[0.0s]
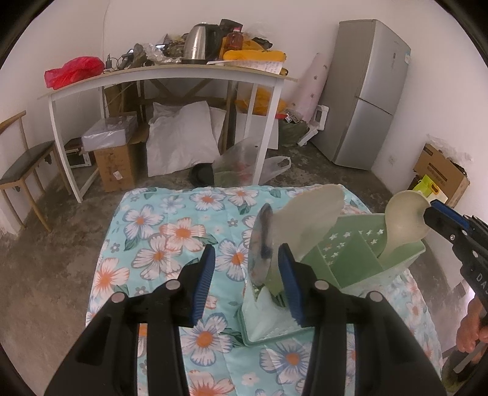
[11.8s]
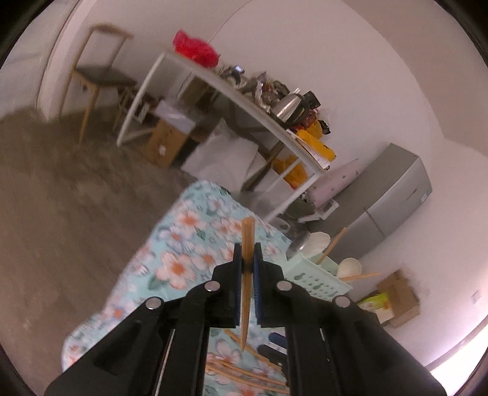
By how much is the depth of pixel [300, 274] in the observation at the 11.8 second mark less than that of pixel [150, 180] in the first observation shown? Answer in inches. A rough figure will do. 31
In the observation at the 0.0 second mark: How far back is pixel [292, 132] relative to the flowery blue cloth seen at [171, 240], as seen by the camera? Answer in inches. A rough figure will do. 55
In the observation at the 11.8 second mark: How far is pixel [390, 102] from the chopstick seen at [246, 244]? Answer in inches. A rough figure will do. 103
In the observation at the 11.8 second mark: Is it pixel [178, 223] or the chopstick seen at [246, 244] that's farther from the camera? pixel [178, 223]
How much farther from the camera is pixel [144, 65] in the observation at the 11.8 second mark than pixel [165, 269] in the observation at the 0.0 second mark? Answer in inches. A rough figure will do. 37
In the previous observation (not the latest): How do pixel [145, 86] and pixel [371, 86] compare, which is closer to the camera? pixel [371, 86]
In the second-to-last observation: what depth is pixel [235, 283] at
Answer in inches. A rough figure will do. 9
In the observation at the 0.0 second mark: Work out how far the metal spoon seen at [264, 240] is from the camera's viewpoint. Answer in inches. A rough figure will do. 4
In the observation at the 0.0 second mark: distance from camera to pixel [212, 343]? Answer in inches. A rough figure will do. 6
